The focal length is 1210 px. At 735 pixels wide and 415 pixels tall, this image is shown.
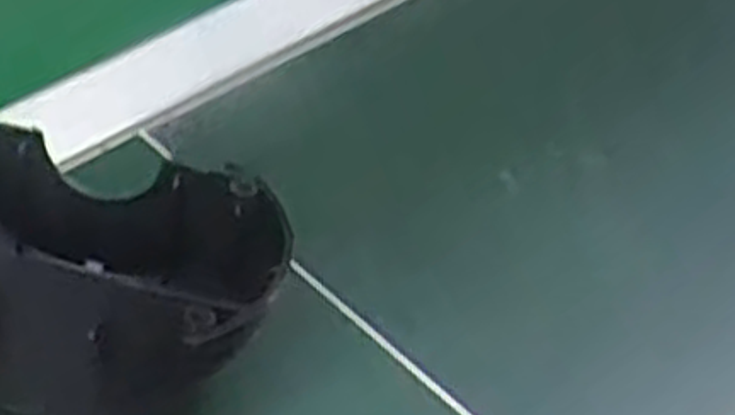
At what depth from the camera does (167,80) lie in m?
0.51

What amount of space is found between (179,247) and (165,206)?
14mm

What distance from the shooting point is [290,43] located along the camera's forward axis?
53.9 centimetres

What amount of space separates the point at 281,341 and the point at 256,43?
0.17m

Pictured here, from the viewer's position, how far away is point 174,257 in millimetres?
393

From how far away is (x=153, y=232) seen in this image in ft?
1.29

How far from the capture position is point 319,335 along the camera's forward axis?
0.42 meters

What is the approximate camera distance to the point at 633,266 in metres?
0.46

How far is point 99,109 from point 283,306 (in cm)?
12.6

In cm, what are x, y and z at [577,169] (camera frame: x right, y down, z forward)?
(8.5, -1.5, 50.8)

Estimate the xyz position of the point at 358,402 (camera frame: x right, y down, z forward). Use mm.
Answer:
(-3, 66, 409)

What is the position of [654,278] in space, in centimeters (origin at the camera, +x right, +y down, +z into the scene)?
(10.6, 2.7, 46.2)

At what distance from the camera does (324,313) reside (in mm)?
430

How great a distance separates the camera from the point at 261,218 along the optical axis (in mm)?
378

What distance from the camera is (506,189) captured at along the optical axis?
19.65 inches
